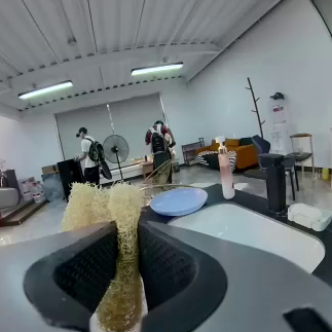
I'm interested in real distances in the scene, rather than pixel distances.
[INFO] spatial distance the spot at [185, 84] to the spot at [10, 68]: 15.8 ft.
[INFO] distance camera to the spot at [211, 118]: 14.4 ft.
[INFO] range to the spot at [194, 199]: 2.3 ft.
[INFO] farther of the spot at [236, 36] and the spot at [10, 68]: The spot at [236, 36].
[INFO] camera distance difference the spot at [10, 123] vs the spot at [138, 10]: 5.3 ft.
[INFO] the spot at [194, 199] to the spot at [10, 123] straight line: 18.4 ft.
